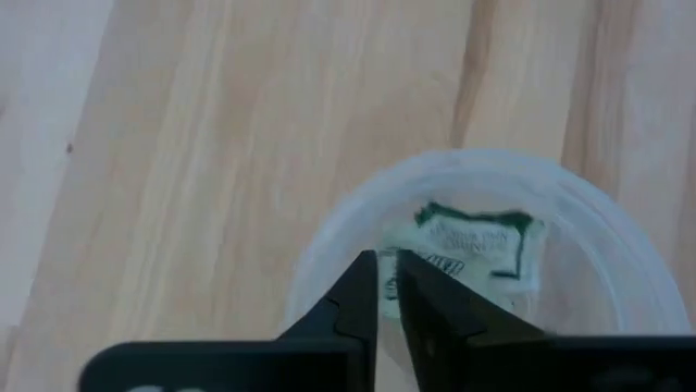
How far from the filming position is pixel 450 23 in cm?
16.5

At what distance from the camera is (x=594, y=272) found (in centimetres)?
14.3

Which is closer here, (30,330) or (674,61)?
(674,61)

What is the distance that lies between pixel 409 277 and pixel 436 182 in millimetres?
71

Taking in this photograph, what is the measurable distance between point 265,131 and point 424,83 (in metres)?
0.078

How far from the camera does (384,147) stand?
16.2 centimetres

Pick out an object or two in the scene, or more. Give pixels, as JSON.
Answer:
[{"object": "clear round cup", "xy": [588, 207]}]

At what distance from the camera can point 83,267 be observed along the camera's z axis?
0.570 ft

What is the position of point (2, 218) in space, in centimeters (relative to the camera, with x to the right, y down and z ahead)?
(-18.2, 1.0, 18.3)

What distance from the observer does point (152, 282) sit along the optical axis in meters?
0.168

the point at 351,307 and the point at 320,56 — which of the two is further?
the point at 320,56

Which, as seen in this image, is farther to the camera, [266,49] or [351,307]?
[266,49]

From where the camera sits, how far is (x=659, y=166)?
146 millimetres

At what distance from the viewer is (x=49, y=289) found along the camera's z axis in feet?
0.573

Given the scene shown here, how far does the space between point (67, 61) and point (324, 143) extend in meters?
0.151

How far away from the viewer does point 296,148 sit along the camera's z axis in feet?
0.548

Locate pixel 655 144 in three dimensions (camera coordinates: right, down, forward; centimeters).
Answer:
(12.9, -2.3, 14.7)
